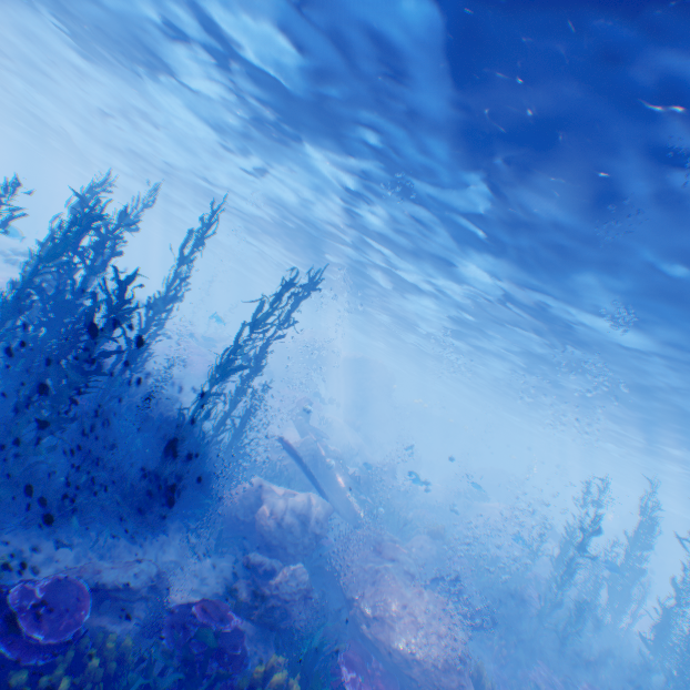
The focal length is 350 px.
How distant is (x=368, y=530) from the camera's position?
12.4 meters

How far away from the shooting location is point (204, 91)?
1358 centimetres

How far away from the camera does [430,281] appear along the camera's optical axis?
1918 cm

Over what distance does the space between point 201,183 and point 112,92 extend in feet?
22.3

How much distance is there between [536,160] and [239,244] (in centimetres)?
3283

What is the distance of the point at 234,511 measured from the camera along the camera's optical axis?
36.8 ft

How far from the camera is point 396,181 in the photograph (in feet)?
40.8

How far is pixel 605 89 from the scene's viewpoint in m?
6.49

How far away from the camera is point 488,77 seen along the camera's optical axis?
741cm

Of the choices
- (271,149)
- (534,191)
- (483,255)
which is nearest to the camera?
(534,191)

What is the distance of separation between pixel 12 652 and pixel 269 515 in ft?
19.9

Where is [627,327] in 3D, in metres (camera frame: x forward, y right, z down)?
(13.35, 10.70, -0.65)

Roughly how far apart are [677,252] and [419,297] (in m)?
14.2

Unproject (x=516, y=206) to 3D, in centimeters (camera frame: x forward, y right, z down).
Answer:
(1050, 508, -409)

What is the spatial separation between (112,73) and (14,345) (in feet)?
43.1

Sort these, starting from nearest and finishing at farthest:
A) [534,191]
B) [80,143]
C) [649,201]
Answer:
1. [649,201]
2. [534,191]
3. [80,143]

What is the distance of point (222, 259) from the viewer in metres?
53.3

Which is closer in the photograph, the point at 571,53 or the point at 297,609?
the point at 571,53

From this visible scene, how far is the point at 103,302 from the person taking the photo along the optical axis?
7.12m

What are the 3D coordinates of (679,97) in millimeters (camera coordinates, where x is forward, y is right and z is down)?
(6011, 5683, -4209)

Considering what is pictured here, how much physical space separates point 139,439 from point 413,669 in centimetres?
1000

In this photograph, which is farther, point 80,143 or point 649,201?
point 80,143
